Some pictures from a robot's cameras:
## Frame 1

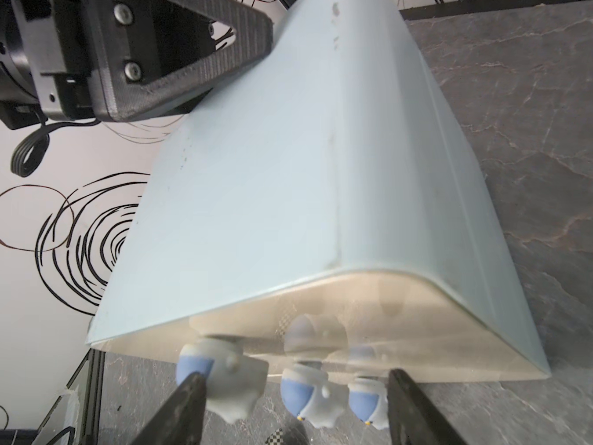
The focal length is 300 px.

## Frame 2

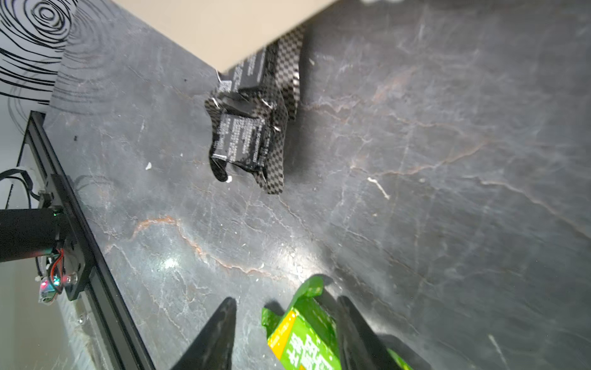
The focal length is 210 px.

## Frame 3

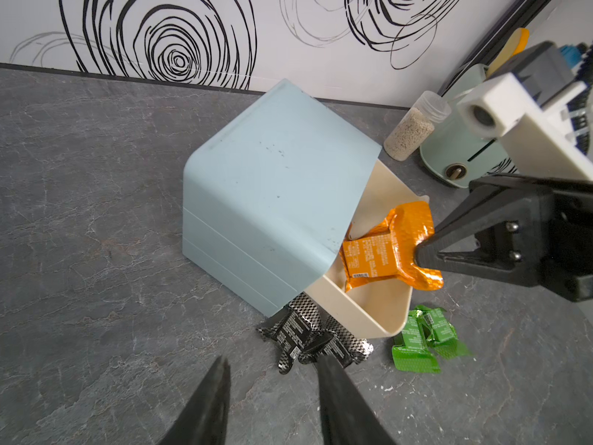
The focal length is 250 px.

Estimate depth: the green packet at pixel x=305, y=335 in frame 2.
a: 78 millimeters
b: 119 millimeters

b

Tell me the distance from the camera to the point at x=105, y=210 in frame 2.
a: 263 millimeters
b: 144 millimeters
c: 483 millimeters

a

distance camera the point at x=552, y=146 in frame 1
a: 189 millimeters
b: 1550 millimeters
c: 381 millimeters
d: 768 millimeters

a

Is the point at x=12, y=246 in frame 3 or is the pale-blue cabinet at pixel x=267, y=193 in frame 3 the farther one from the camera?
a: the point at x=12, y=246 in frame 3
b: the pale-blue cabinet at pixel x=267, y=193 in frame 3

a

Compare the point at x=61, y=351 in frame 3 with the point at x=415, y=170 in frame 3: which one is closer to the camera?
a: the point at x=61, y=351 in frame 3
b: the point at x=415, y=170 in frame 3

a

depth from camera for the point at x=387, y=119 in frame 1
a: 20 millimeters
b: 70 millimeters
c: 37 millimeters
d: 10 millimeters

b

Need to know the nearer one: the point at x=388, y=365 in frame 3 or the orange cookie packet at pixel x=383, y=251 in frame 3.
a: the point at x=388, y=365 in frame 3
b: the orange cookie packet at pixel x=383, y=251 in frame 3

b

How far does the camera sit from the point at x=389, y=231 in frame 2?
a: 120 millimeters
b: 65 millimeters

a

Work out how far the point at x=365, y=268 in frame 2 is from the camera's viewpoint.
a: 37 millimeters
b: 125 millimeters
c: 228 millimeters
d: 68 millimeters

b

